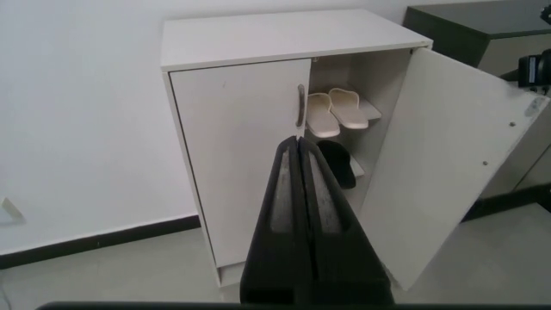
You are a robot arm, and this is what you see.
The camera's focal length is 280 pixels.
**So how far away from us is pixel (502, 265) in this picture in cm? No need to be exact. Reply in plain English.**
Maybe 101 centimeters.

**At what distance from the camera does the small metal handle at (300, 102) appear in cm? No need to be exact. Reply in plain English.**
Around 52 centimeters.

**Estimate the distance from the camera to pixel (284, 71). [cm] No need to be exact. Reply in plain English.**
Around 47 centimeters.

**Compare the depth of pixel (542, 193) and pixel (497, 86); which is closer to the camera? Reply in plain English.**
That's pixel (497, 86).

**Who's closer to the camera, pixel (502, 268) or pixel (440, 144)? Reply in plain English.**
pixel (440, 144)

**Find the distance between the small metal handle at (300, 102) and pixel (440, 144). [cm] No need to be exact. Reply in plain English.**
32 centimeters

